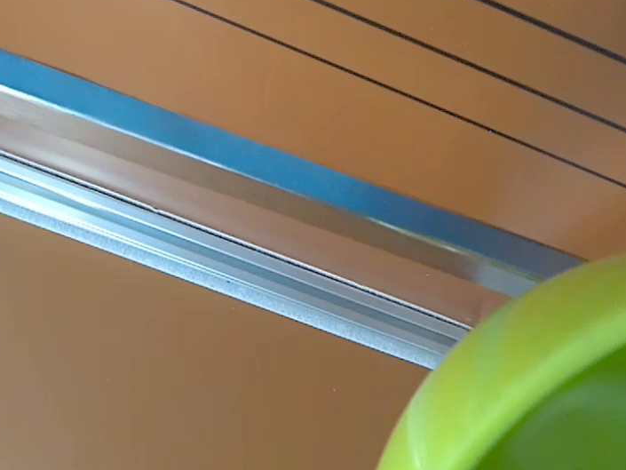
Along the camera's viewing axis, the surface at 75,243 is 0.613 metres out.
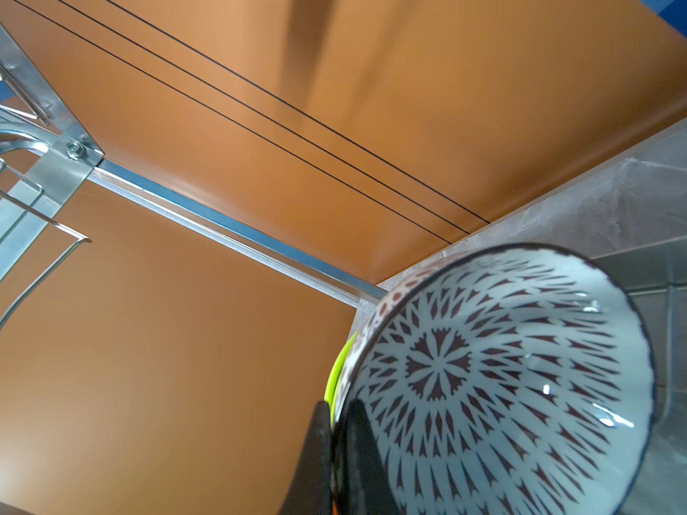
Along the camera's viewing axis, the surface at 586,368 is 0.118 metres out.
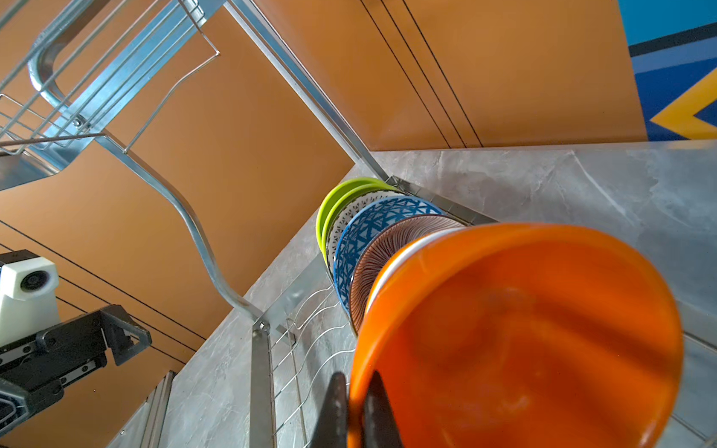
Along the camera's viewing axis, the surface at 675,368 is 0.093 metres out.
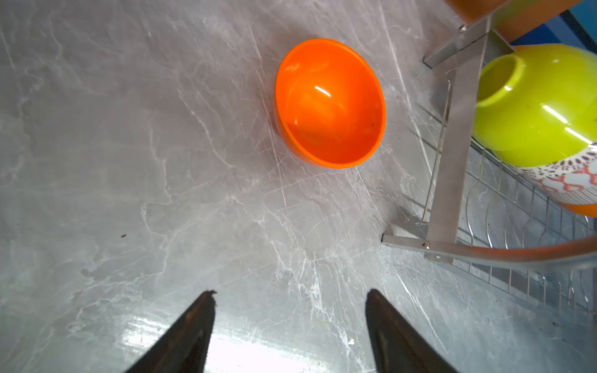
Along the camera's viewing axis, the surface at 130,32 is 0.189 metres out.
